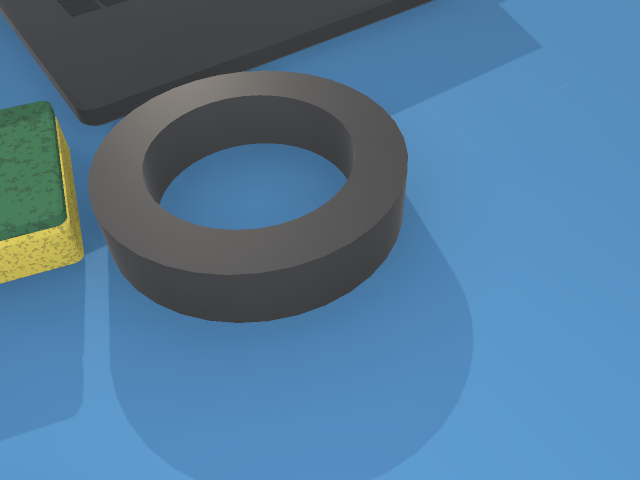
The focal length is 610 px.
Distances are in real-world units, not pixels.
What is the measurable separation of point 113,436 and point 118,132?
0.374ft

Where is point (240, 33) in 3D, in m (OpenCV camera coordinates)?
(-0.040, -0.104, 0.304)

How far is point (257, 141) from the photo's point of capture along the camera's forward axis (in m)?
0.26

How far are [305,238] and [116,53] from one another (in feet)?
0.55

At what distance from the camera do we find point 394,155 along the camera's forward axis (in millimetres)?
215

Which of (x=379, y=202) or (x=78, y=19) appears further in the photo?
(x=78, y=19)

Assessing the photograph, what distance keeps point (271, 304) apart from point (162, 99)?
0.345 ft

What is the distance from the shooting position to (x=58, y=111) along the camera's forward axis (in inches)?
11.12

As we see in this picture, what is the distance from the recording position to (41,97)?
0.955 ft

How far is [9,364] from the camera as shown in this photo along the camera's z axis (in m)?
0.19

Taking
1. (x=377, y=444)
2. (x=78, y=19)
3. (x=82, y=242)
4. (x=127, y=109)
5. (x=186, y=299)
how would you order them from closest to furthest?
(x=377, y=444) < (x=186, y=299) < (x=82, y=242) < (x=127, y=109) < (x=78, y=19)

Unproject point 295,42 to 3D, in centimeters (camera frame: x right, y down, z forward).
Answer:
(-1.2, -10.0, 30.7)

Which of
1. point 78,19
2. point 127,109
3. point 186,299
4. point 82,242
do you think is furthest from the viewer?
point 78,19

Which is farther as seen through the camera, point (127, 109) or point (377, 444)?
point (127, 109)

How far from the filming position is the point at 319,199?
0.773ft

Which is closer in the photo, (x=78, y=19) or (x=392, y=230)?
(x=392, y=230)

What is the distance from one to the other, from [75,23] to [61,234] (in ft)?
0.54

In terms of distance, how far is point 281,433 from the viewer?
0.17 metres

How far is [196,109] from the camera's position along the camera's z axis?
9.42 inches

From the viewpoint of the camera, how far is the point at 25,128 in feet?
0.76

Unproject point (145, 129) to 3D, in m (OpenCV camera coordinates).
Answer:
(-0.066, -0.042, 0.230)

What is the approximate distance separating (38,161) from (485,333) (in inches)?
6.49

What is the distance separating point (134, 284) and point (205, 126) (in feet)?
0.25
